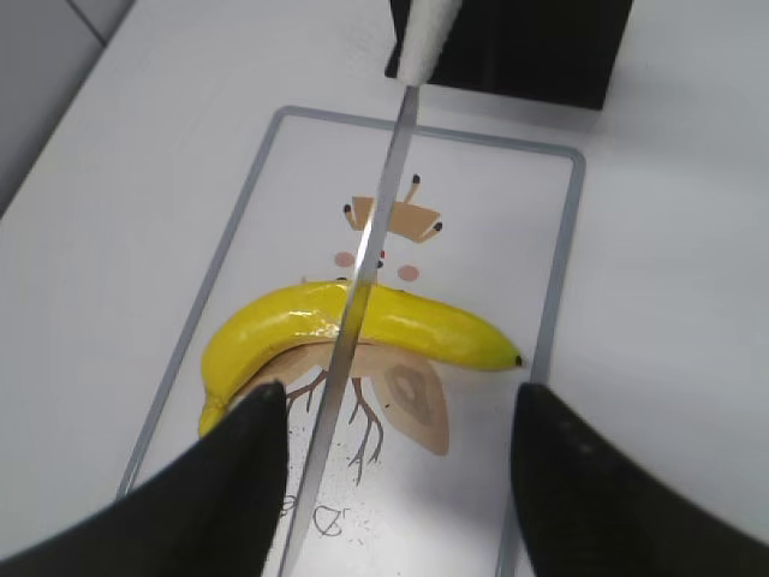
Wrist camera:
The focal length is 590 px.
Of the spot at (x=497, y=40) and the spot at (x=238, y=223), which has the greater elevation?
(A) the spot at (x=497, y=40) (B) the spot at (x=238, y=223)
A
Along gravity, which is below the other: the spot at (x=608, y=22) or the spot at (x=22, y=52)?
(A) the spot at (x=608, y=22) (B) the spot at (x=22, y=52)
B
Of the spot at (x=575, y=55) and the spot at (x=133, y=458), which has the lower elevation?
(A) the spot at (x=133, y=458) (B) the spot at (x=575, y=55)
A
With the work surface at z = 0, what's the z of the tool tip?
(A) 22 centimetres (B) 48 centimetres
A
